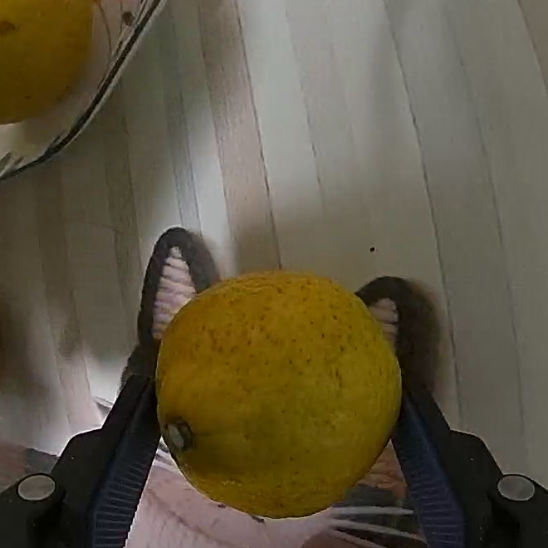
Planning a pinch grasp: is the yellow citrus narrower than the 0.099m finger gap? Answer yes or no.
yes

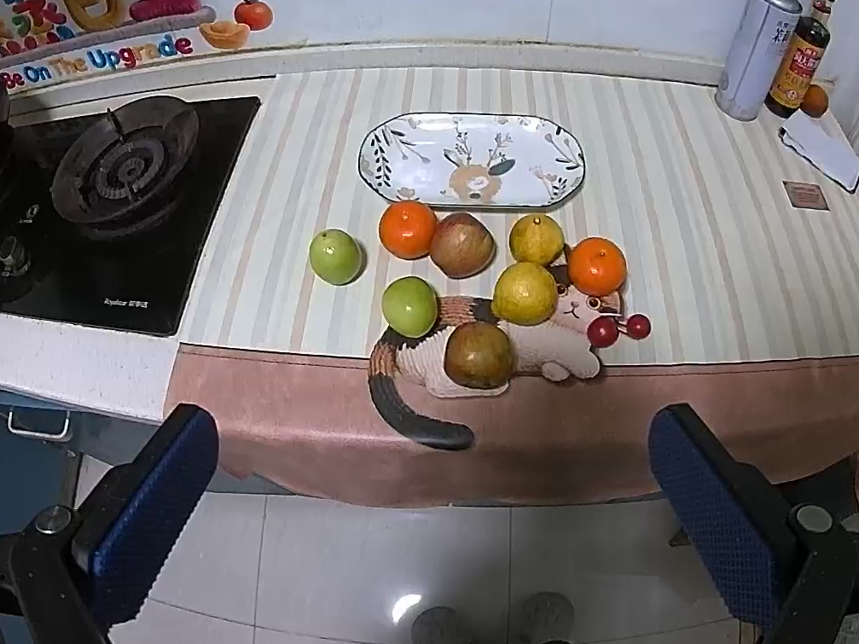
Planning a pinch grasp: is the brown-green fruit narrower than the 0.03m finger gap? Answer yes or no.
no

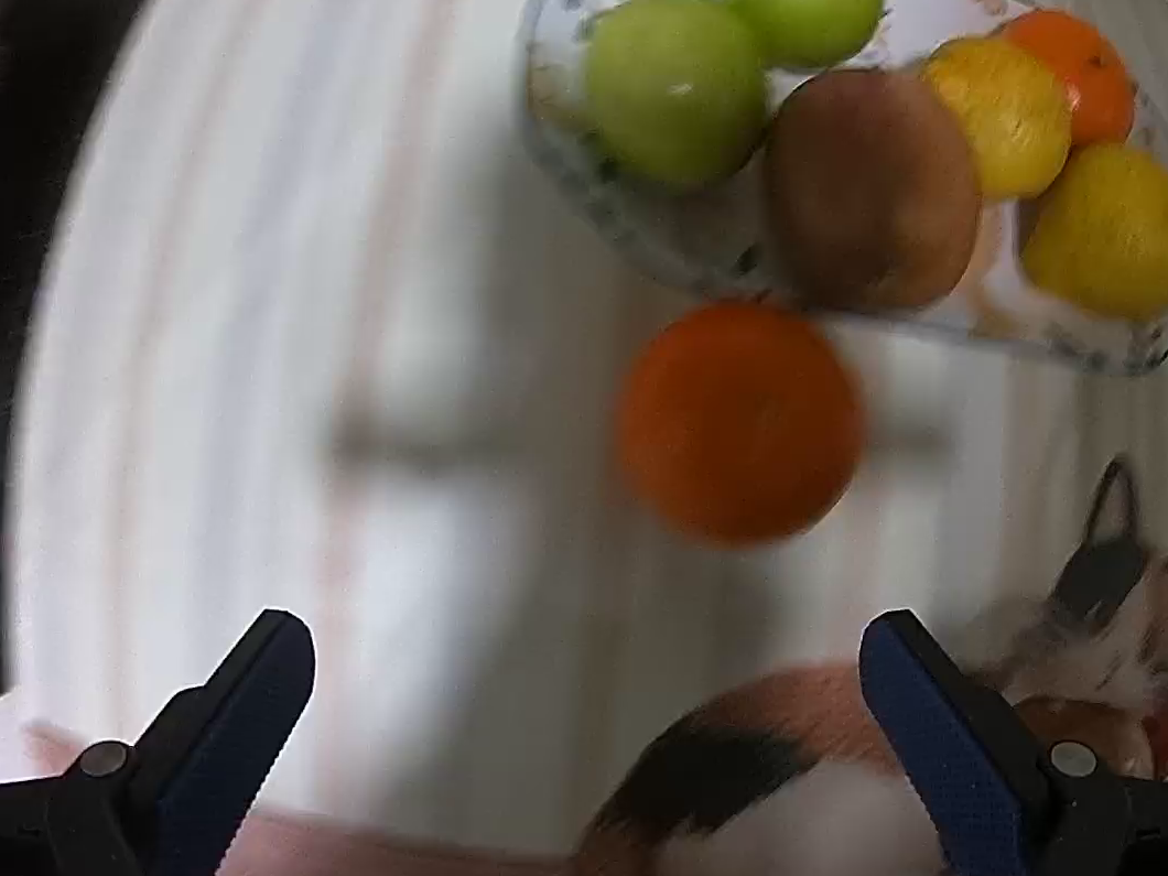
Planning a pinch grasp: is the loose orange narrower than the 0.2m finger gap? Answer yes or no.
yes

